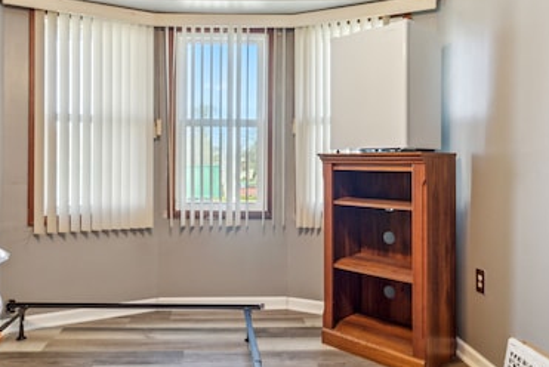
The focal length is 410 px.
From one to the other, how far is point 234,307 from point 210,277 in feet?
1.96

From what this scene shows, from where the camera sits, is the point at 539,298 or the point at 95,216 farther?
the point at 95,216

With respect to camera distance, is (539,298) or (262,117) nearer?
(539,298)

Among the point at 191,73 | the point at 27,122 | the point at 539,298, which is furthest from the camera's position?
the point at 191,73

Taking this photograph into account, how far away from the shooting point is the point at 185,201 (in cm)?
277

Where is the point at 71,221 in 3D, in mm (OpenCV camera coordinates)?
(-1285, 236, 2443)

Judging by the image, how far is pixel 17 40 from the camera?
2.25 meters

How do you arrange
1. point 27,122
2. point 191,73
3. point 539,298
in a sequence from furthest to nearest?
point 191,73 > point 27,122 > point 539,298

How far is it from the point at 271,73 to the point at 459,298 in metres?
1.76

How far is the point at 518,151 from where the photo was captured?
1934 millimetres

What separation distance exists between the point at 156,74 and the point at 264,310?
1.79 meters

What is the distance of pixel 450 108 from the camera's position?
2.40 metres

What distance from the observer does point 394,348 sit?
7.16 feet

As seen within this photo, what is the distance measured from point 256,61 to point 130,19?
2.87 ft

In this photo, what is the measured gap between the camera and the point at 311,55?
2761 millimetres

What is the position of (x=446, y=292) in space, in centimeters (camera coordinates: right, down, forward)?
(84, 54, 220)

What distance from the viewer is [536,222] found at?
186 cm

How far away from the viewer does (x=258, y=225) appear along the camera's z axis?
9.37 ft

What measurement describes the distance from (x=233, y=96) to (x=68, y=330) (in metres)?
1.82

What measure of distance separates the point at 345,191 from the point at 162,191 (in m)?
1.22

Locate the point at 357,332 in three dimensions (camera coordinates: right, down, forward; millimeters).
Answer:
(436, 812, 2351)

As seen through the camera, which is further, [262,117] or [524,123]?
[262,117]

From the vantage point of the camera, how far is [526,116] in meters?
1.89
